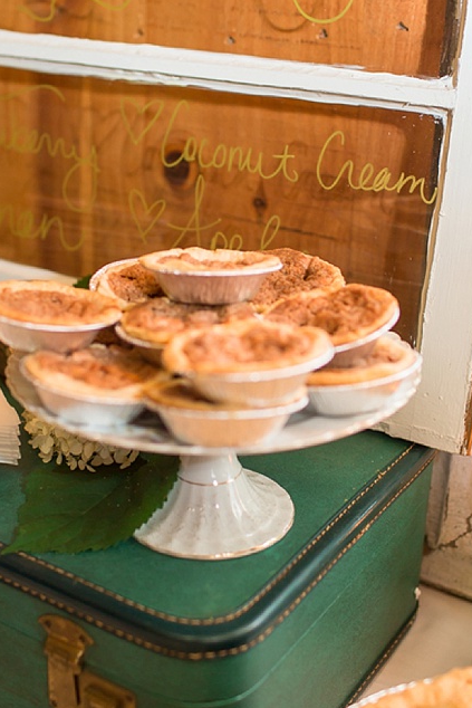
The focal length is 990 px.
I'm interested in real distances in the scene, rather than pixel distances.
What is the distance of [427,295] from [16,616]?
607mm

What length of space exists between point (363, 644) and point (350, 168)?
0.58m

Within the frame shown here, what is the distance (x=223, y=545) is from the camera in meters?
1.02

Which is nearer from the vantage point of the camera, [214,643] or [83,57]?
[214,643]

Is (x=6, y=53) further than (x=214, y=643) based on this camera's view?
Yes

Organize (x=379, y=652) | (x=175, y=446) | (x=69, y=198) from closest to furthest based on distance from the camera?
(x=175, y=446)
(x=379, y=652)
(x=69, y=198)

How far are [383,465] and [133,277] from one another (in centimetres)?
41

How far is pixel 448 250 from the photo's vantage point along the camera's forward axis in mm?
1189

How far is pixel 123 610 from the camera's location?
0.95m

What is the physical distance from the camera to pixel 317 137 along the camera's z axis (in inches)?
49.6

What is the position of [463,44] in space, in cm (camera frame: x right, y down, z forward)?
(26, -35, 111)

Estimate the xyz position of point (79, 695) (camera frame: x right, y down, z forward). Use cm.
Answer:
(-16, 34, 99)

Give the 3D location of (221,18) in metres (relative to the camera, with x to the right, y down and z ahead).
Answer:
(-0.02, -0.45, 1.29)

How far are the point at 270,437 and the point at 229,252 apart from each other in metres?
0.27

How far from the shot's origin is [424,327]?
1.23 meters

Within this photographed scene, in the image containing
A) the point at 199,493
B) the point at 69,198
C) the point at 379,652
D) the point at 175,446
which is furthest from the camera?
the point at 69,198

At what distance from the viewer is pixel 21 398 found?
0.93 metres

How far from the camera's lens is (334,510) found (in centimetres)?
112

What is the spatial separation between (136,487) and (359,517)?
9.9 inches

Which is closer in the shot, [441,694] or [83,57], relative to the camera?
[441,694]

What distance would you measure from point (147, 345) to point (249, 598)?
0.90ft

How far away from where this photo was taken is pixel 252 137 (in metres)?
1.31

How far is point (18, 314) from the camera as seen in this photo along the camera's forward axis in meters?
0.89
